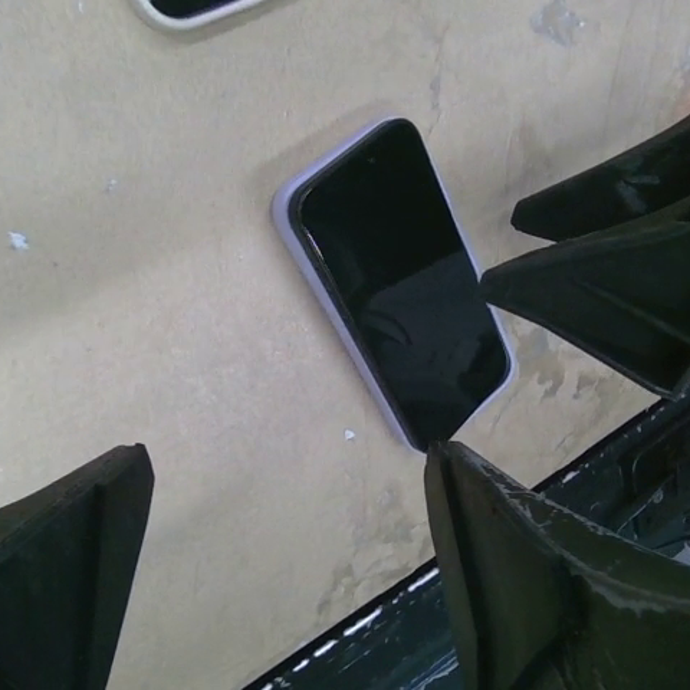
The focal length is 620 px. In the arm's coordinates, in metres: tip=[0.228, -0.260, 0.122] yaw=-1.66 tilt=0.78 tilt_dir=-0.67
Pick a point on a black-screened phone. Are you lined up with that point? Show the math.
Black-screened phone: pixel (401, 279)
Where the gripper would land, going straight down: (166, 363)
Offset right in the picture ≈ 0.102 m
Offset up in the picture ≈ 0.030 m
Picture right, in the arm's axes = (cos(yaw), sin(yaw)) = (cos(-1.66), sin(-1.66)) = (-0.089, -0.996)
Picture up, in the arm's axes = (-sin(yaw), cos(yaw)) = (0.996, -0.089)
Move = offset right × picture right + offset up × picture up = 0.102 × (-0.089, -0.996) + 0.030 × (0.996, -0.089) = (0.021, -0.104) m
Goal = tip + move = (0.228, -0.260) + (0.021, -0.104) = (0.249, -0.364) m
Length of the move = √(0.021² + (-0.104)²) = 0.106 m
Lined up (within 0.02 m)? 0.106 ≥ 0.02, so no
